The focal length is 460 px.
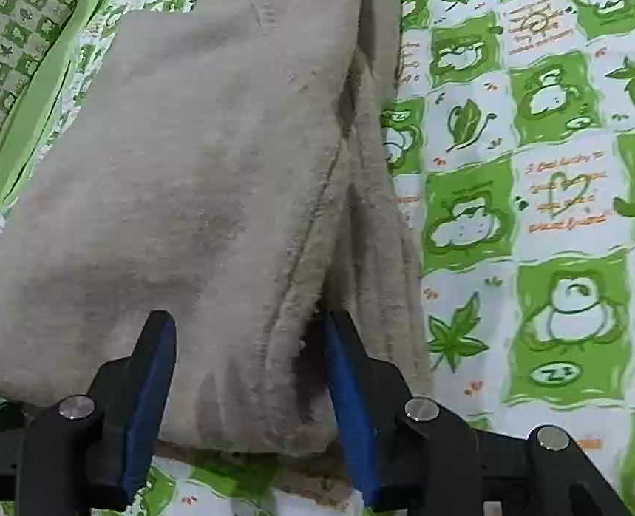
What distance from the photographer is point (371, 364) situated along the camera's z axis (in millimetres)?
102

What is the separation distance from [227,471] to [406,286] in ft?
0.339

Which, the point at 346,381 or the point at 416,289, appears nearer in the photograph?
the point at 346,381

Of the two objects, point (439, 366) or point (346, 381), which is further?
point (439, 366)

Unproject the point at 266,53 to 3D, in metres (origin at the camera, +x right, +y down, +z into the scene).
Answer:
(-0.021, -0.091, 0.190)

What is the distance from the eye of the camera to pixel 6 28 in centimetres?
54.8

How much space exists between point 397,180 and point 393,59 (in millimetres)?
65

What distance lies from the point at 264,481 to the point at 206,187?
11.7 centimetres

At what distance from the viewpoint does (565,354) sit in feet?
0.385

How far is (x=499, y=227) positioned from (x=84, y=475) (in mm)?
146

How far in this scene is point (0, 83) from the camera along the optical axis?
563 mm

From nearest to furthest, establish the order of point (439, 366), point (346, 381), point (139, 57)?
point (346, 381), point (439, 366), point (139, 57)

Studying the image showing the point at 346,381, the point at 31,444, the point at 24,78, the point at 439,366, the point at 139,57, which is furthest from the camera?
the point at 24,78

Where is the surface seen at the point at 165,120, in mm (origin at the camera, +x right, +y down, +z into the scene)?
(-71, -64, 199)

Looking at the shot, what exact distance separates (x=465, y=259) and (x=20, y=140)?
22.98 inches

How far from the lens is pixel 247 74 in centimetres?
18.8

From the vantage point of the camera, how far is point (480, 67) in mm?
193

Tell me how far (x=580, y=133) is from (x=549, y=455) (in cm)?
12.2

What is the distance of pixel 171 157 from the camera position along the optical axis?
0.182 meters

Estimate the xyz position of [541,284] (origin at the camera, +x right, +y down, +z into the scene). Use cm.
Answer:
(7.2, 1.0, 13.4)

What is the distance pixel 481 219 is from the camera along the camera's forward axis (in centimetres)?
16.2

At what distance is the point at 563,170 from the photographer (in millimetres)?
146

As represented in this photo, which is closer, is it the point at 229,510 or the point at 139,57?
the point at 229,510
